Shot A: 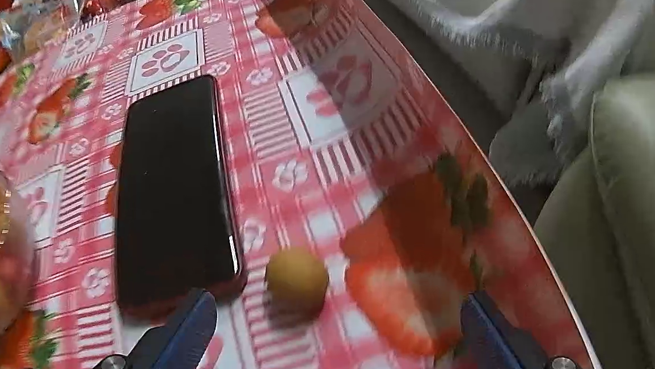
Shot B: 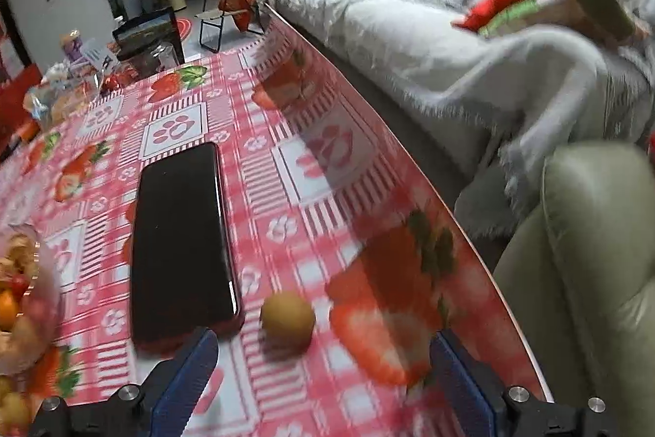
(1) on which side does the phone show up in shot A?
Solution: left
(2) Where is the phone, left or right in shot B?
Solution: left
